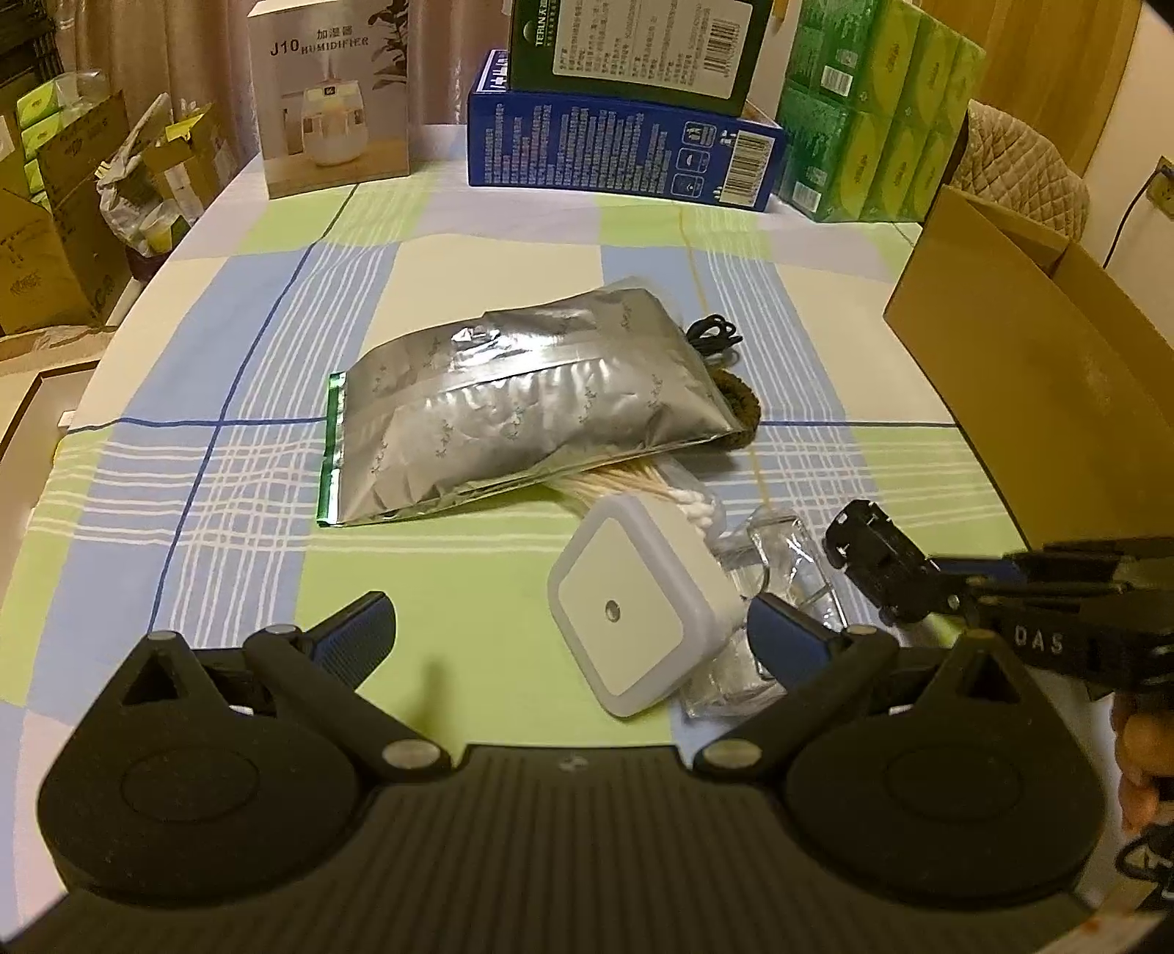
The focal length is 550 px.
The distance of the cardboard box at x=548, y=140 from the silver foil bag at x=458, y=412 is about three hundred five millimetres.
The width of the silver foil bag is seventy-nine millimetres.
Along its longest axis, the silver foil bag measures one hundred eighty-one millimetres.
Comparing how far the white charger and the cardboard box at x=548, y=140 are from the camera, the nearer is the white charger.
